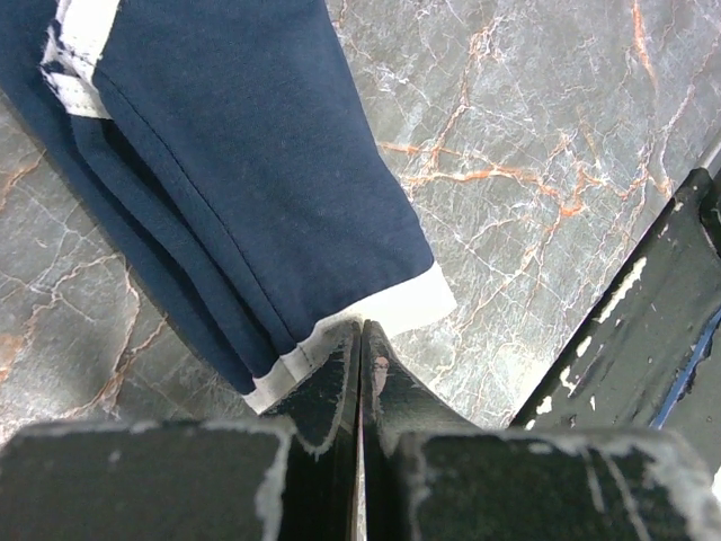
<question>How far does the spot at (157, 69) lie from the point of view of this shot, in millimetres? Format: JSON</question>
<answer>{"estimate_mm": 127}</answer>
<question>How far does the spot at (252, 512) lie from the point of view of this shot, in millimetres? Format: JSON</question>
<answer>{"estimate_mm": 30}</answer>
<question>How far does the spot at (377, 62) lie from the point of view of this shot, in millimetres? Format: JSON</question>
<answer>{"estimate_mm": 173}</answer>
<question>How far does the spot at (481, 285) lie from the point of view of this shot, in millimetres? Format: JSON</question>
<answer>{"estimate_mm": 187}</answer>
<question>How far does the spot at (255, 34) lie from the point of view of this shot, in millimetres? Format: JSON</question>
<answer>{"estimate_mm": 140}</answer>
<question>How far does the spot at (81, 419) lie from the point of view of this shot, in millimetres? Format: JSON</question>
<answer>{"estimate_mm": 125}</answer>
